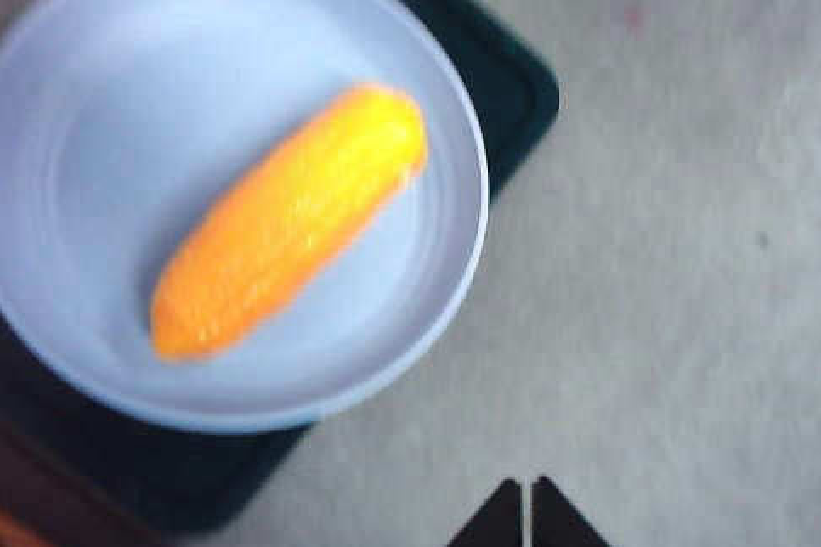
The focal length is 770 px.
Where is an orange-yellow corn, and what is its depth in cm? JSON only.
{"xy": [286, 218], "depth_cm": 30.6}
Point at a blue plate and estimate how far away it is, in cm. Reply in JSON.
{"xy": [126, 75], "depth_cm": 33.8}
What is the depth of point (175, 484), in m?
0.31
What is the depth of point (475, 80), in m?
0.38
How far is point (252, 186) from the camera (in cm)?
31.2
